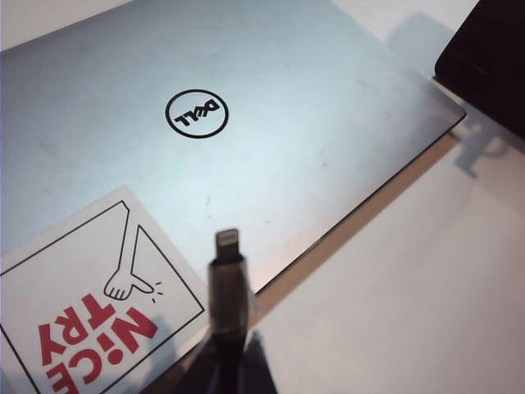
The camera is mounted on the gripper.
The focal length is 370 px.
<question>What is the fingertip distance to the silver Dell laptop?</question>
<answer>17.9 cm</answer>
<question>How far away from the fingertips is the sticker at (198, 114)?</question>
<answer>17.8 cm</answer>
